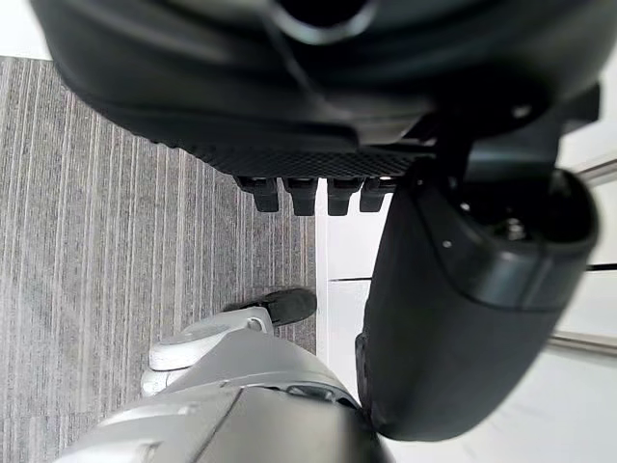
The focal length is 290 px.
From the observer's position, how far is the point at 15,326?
1.609 ft

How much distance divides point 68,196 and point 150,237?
15.9 cm

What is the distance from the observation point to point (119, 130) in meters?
0.56

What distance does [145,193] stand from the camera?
56.4 centimetres

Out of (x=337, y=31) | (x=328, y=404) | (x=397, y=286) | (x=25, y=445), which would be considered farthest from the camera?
(x=25, y=445)

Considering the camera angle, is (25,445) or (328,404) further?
(25,445)

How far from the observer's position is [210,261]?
583 mm

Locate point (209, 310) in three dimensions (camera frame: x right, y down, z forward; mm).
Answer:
(-225, 131, 576)

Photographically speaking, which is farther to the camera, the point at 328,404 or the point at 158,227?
the point at 158,227

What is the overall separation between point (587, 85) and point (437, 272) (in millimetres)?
36

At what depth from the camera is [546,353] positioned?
0.15 metres

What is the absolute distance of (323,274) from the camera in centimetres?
58.2

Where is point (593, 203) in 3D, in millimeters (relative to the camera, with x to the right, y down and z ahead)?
(45, -7, 48)

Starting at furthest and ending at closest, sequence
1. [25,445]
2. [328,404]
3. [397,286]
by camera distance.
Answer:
[25,445], [328,404], [397,286]

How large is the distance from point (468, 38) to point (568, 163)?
14.1 centimetres

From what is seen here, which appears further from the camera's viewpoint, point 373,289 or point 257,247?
point 257,247

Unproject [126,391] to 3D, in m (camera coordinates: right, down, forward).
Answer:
(-0.360, 0.270, 0.528)

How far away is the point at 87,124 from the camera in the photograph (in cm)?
55.0

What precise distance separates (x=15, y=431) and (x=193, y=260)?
0.41m

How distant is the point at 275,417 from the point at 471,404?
0.188 ft

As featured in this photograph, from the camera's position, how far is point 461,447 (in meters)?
0.20

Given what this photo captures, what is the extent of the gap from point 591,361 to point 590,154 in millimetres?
93

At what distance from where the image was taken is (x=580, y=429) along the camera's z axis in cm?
12.8
